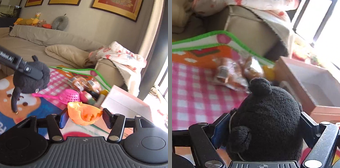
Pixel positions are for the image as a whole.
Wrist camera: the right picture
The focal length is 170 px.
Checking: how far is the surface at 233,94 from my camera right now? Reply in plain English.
The depth of the surface at 233,94 is 349 mm.
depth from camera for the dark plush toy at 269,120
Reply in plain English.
The distance from the camera to the dark plush toy at 269,120 comes out to 113 mm.
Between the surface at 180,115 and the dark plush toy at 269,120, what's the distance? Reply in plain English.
The distance separating the surface at 180,115 and the dark plush toy at 269,120 is roughly 187 mm.
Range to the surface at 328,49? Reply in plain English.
The depth at the surface at 328,49 is 2631 mm.
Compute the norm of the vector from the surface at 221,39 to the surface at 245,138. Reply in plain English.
The direct distance between the surface at 221,39 and the surface at 245,138 works out to 431 mm.
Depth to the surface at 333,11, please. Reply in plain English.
From where the picture was taken, the surface at 333,11 is about 2480 mm away.
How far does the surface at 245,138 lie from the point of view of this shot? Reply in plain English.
The distance from the camera to the surface at 245,138 comes out to 105 mm.
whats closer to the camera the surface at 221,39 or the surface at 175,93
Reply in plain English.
From the camera's viewpoint, the closer of the surface at 221,39 and the surface at 175,93 is the surface at 175,93.
